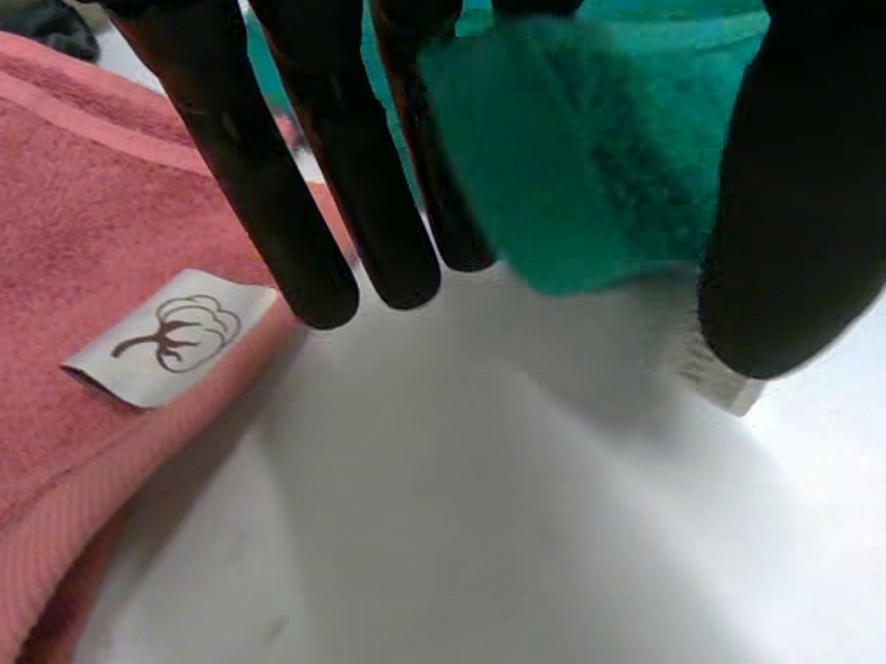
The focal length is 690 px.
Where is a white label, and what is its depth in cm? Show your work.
Location: (161, 336)
Edge pixels: (107, 391), (244, 285)
Span in pixels = sqrt((244 - 107)**2 + (391 - 285)**2) = 173 px
True span ~ 4.9 cm
Depth = focal length * true span / span in pixels = 690 * 4.9 / 173 = 19.5 cm
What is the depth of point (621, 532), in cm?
13.8
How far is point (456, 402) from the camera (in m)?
0.165
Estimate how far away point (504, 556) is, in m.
0.141
